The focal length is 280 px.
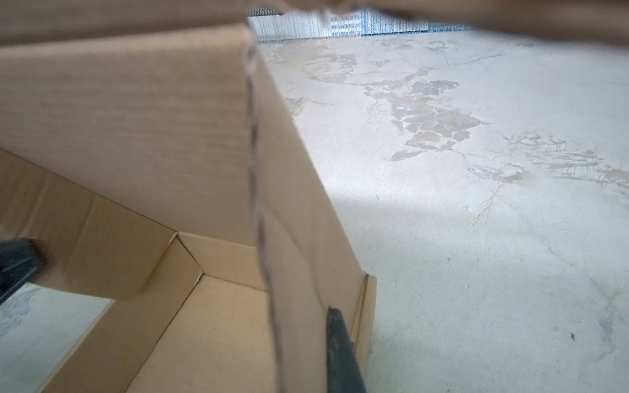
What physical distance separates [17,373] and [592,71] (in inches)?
25.76

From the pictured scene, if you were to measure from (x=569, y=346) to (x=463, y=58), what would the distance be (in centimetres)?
38.4

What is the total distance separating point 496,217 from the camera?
0.234m

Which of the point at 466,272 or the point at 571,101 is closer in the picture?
the point at 466,272

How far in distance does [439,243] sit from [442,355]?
0.256ft

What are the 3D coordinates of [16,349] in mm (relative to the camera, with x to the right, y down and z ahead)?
(-239, 113, 240)

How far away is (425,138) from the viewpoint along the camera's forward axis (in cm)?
31.2

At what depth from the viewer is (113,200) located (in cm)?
15.9

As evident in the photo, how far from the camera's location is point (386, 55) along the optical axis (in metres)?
0.468

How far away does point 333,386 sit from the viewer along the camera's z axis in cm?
6.9

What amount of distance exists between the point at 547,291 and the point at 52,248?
0.298m

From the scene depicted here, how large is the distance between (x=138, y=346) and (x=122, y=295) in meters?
0.042

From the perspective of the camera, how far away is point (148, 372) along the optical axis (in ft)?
0.686

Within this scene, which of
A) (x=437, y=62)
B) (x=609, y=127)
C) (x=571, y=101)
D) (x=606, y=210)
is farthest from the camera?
(x=437, y=62)

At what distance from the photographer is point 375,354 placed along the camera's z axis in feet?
0.616

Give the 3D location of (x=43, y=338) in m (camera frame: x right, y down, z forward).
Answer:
(-0.219, 0.106, 0.241)

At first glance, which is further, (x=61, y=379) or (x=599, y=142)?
(x=599, y=142)

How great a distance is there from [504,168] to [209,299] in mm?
290

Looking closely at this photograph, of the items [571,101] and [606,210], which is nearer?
[606,210]

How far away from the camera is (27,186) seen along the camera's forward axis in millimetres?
130

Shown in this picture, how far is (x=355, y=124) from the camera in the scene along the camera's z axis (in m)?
0.352

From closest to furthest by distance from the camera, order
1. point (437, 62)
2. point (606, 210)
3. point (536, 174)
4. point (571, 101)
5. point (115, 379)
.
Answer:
point (115, 379) → point (606, 210) → point (536, 174) → point (571, 101) → point (437, 62)

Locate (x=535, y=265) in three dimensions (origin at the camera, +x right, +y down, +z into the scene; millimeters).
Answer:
(163, 47, 204)
